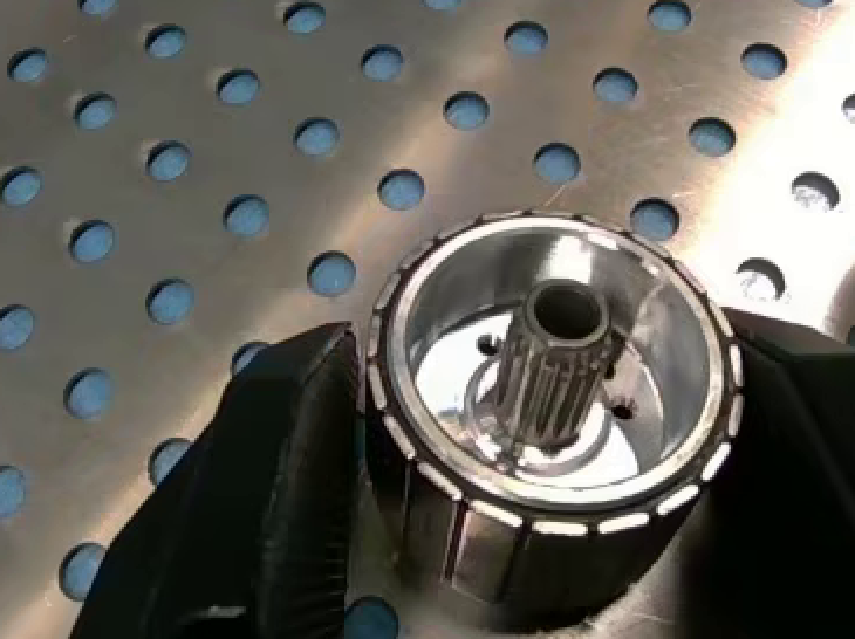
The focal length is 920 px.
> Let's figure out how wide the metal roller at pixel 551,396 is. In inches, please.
Probably around 1.4 inches.
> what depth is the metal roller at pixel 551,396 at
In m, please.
Looks like 0.085 meters.
